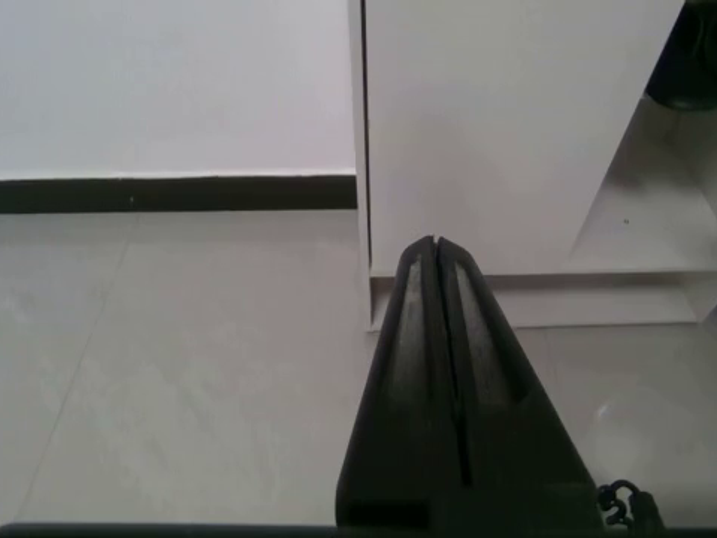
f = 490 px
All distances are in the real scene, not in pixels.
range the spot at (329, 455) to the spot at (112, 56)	52.9cm
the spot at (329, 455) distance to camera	54.2cm
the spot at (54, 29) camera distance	57.6cm
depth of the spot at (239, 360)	61.3cm
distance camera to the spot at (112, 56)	59.6cm
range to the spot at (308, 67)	60.0cm
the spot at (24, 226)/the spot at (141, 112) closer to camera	The spot at (141, 112)
